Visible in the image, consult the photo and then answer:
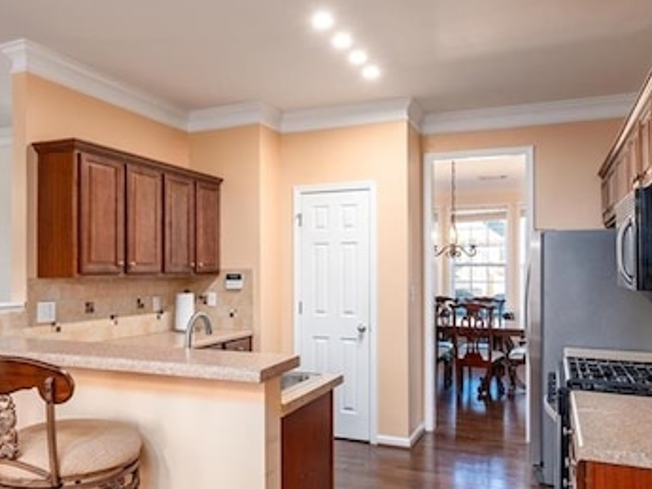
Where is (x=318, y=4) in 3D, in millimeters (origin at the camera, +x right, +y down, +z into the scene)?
(-46, -1228, 2882)

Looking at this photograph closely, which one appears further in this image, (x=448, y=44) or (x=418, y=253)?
(x=418, y=253)

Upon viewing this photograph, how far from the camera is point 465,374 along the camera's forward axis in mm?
7388

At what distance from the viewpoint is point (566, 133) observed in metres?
4.62

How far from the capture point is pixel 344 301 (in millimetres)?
4618

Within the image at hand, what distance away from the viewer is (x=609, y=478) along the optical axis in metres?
1.54

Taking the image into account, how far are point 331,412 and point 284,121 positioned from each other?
3055 mm

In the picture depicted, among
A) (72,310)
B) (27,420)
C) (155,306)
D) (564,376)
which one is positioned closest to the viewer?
(27,420)

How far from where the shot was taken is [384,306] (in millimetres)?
4497

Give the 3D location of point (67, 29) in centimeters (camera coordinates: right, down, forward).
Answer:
(-147, -121, 311)

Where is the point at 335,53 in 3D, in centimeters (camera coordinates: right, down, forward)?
(5, -119, 351)

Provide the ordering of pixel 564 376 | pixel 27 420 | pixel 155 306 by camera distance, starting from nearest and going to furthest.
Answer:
pixel 27 420, pixel 564 376, pixel 155 306

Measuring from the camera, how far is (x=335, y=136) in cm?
471

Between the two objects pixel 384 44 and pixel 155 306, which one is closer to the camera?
pixel 384 44

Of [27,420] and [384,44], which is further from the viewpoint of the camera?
[384,44]

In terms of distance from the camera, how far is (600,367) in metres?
2.79

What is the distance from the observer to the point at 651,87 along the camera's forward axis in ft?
7.96

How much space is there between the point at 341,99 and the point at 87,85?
1876 mm

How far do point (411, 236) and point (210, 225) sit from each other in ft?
5.49

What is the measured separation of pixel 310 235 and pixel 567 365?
245cm

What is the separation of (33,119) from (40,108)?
4.2 inches

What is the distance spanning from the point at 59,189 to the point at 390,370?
2.79m

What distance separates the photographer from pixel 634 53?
3.61m
